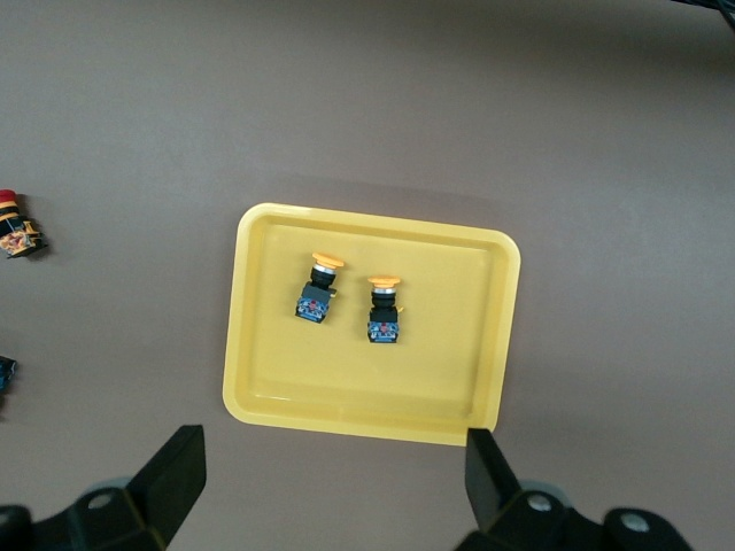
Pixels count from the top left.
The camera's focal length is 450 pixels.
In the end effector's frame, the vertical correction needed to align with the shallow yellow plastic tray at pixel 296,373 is 11 cm down.
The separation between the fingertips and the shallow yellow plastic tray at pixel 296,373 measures 41 cm.
